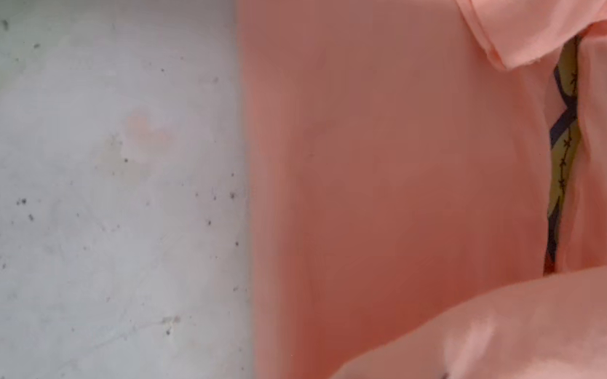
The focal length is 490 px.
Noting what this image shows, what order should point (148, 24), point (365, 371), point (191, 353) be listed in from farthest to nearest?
point (191, 353), point (148, 24), point (365, 371)

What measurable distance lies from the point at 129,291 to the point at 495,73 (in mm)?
161

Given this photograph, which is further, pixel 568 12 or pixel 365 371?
pixel 568 12

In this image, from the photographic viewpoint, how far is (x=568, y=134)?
20.9 centimetres

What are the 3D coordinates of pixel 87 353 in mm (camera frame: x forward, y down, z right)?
(199, 52, -70)

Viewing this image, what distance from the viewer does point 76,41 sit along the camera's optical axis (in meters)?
0.177

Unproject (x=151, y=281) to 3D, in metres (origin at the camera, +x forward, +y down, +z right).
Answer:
(0.197, 0.030, -0.051)

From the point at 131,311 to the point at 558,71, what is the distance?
194mm

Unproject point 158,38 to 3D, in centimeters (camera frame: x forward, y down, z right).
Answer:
(17.9, -4.8, -4.6)

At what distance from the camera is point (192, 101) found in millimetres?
185

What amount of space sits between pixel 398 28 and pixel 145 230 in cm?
11.5

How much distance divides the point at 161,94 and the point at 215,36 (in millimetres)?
26

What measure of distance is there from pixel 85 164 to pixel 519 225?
17.3 cm

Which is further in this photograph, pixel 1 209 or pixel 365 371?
pixel 1 209

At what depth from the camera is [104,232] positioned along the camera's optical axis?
0.191 metres

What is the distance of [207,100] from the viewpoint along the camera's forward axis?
186 mm

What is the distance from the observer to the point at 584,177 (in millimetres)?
209

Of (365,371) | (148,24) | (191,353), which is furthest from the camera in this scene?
(191,353)

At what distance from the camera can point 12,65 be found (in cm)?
17.6

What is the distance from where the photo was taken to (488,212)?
211 millimetres

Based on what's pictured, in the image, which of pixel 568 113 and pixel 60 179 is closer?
pixel 60 179

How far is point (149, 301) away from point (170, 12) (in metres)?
0.095

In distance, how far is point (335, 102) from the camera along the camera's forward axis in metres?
0.192
